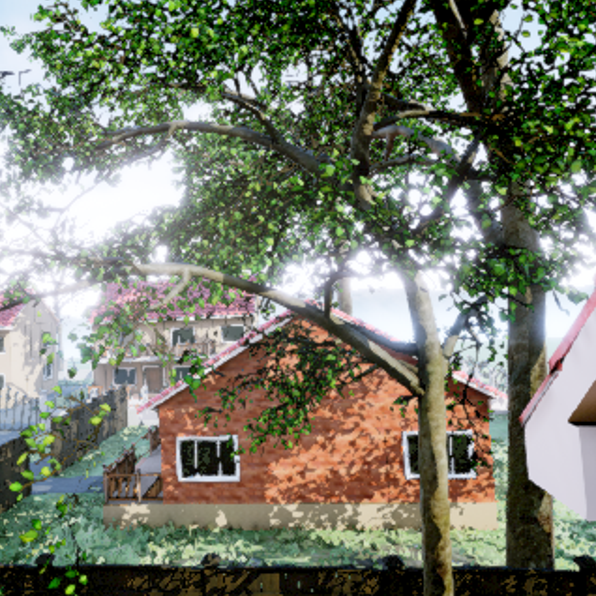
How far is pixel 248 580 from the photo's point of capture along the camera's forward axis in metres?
10.6

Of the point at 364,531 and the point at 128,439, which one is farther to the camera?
the point at 128,439

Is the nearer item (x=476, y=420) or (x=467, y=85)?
(x=467, y=85)

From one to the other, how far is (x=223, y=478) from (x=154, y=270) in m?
12.7

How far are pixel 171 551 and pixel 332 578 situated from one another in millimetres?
8141

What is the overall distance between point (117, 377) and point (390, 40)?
141ft

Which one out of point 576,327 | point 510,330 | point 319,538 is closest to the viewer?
point 576,327

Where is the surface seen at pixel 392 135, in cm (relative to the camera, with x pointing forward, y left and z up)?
(1858, -269, 491)

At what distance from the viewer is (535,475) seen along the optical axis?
8.46 feet

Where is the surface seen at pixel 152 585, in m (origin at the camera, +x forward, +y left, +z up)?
(10.58, 2.64, -5.09)

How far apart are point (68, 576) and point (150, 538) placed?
46.0 ft

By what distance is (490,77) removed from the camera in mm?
13888

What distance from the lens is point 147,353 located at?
4418 centimetres

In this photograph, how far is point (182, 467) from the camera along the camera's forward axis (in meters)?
19.0

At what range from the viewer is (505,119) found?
867 centimetres

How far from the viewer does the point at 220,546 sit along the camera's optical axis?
17.7 meters

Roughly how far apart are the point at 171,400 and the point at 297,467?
443 cm

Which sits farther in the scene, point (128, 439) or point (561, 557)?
point (128, 439)

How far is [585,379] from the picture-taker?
2.09 meters

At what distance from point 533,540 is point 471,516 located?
17.4 ft

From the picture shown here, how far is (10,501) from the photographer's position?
69.0 feet

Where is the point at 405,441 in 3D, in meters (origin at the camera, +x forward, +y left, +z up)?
(19.13, -3.05, -4.30)

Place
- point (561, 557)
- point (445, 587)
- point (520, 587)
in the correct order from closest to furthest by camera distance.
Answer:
point (445, 587) → point (520, 587) → point (561, 557)
